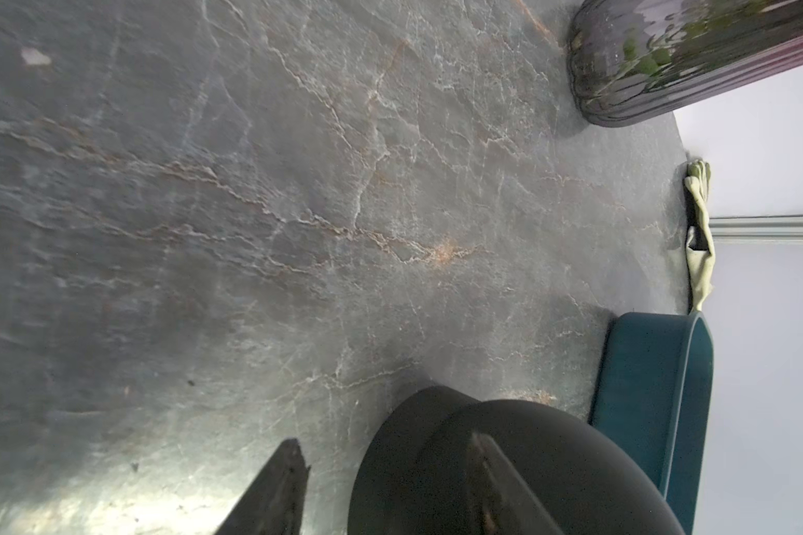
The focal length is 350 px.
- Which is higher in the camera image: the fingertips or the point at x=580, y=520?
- In the camera image, the fingertips appear higher than the point at x=580, y=520.
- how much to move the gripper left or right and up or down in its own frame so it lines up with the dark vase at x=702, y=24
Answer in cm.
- Move 20.9 centimetres right and 11.4 centimetres up.
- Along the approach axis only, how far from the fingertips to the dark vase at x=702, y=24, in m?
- The dark vase at x=702, y=24 is 0.204 metres ahead.
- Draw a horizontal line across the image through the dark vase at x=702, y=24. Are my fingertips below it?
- Yes.
